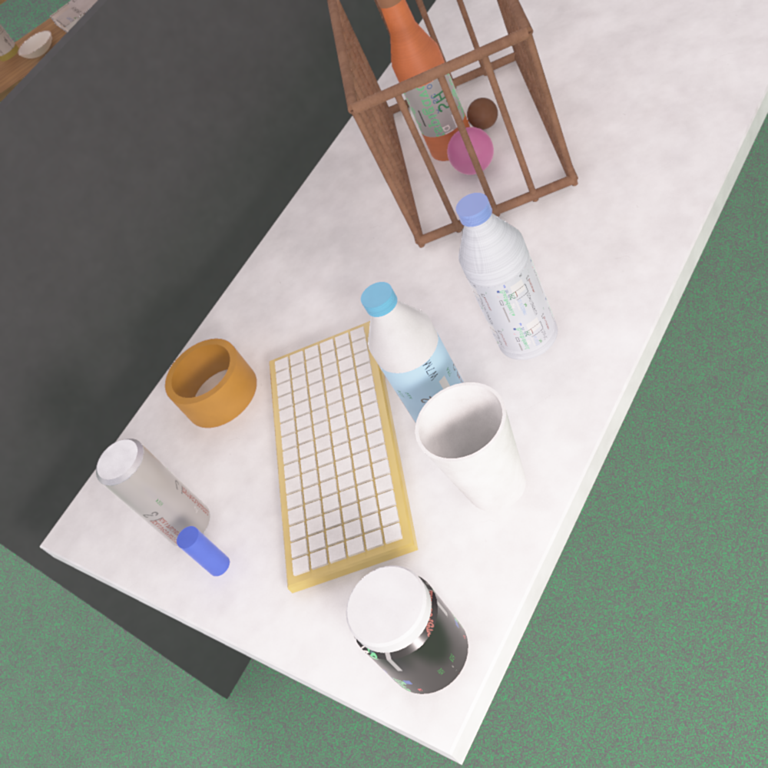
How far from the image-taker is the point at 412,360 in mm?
845

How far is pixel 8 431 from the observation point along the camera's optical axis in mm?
1161

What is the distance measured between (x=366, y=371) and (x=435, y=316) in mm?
103

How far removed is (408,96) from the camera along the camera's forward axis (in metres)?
1.135

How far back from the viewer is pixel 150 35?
1.214 meters

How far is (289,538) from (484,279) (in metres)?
0.314

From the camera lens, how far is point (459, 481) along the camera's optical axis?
0.813 meters

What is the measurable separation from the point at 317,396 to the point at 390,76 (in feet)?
1.949

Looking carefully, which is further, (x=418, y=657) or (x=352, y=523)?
(x=352, y=523)

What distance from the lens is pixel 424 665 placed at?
2.411ft

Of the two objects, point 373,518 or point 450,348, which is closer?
point 373,518

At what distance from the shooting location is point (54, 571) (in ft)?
4.128

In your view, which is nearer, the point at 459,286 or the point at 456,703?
the point at 456,703

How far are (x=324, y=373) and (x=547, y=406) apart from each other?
25.8cm

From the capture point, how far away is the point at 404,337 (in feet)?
2.737

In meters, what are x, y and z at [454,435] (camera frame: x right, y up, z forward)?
(0.064, -0.048, 0.857)

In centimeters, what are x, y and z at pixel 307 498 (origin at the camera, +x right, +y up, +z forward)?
(-7.6, -11.4, 93.2)

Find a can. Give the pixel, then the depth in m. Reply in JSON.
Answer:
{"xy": [150, 489], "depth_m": 0.905}
